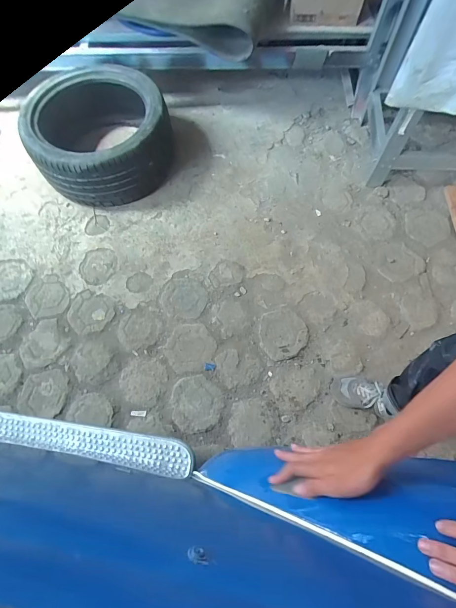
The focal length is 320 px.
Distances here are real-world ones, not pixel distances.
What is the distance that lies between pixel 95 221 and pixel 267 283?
788mm

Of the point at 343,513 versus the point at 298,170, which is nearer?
the point at 343,513

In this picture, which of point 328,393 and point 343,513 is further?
point 328,393

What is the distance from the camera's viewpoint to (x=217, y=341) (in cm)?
119.6

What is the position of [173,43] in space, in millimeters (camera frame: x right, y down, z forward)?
(-215, -1037, 1265)

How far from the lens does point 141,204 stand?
1.435 metres

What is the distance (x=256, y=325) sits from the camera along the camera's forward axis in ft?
4.015

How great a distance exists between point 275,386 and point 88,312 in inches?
29.71

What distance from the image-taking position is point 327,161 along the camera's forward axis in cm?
149.8

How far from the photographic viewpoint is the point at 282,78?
1650 mm

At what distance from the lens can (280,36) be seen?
1344 millimetres

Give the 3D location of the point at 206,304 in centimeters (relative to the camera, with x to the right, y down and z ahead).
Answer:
(-8.6, 0.3, 125.0)

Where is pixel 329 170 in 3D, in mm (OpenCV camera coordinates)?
(475, -622, 1483)

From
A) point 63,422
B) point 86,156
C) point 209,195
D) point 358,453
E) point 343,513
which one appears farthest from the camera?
point 209,195

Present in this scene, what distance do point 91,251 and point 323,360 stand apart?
1025 mm

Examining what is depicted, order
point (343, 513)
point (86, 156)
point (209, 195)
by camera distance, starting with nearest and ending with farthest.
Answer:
point (343, 513) → point (86, 156) → point (209, 195)

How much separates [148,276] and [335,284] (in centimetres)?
75.8

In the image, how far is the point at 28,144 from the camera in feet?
3.994

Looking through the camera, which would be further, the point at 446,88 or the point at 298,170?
the point at 298,170

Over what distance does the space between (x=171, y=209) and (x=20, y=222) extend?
64.2 cm

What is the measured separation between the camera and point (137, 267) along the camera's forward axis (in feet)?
4.294

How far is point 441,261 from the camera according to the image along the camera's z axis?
1.296 meters

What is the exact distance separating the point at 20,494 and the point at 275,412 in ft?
2.506
